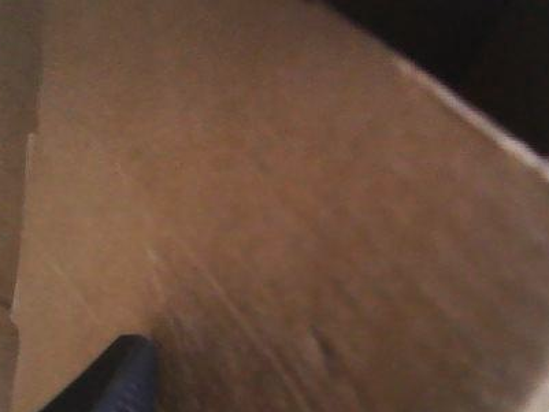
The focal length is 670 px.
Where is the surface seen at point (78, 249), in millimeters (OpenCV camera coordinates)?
(-43, 10, 147)

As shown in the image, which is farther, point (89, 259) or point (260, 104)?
point (89, 259)

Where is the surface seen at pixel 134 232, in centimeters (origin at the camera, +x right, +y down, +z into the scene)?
(-2.6, 0.5, 12.6)

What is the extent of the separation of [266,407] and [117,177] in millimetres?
53

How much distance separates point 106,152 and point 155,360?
41 millimetres

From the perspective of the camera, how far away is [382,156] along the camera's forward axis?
82 mm

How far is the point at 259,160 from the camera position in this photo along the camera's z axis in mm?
97

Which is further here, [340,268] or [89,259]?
[89,259]

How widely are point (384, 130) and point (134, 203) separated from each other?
0.06m

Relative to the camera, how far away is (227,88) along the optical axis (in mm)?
101

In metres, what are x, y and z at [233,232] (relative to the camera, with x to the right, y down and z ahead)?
(-0.006, 0.004, 0.103)

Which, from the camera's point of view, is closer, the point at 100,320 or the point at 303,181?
the point at 303,181

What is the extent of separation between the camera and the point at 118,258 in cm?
13.2

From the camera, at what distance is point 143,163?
0.395 ft

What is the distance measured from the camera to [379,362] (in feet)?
0.28

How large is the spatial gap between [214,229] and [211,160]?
0.01 meters

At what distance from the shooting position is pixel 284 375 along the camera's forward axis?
0.324 feet

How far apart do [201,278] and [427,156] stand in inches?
1.88

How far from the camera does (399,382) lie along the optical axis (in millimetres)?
84

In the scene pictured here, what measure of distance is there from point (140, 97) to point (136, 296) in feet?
0.12

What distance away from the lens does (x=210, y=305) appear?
0.11 meters
